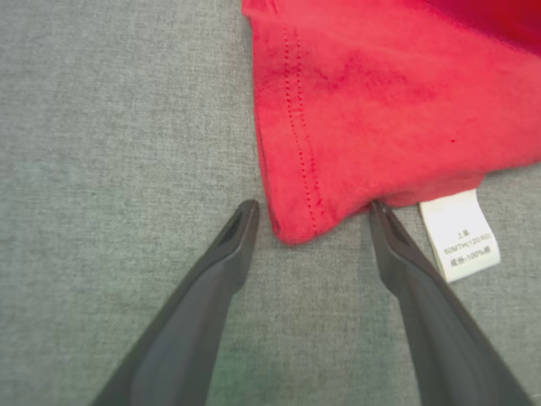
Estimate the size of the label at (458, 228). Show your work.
Physical size ≈ 3.1 cm
Edges: (449, 196), (472, 273)
Apparent size = √((472 - 449)² + (273 - 196)²) = 80 px
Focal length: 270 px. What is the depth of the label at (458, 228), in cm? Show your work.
Depth = focal length · physical size / apparent size = 270 · 3.1 / 80 = 10.5 cm
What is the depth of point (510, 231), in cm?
11.2
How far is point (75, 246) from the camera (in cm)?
8.7
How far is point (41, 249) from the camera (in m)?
0.09
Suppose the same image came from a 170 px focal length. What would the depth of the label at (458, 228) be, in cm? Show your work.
Depth = focal length · physical size / apparent size = 170 · 3.1 / 80 = 6.6 cm
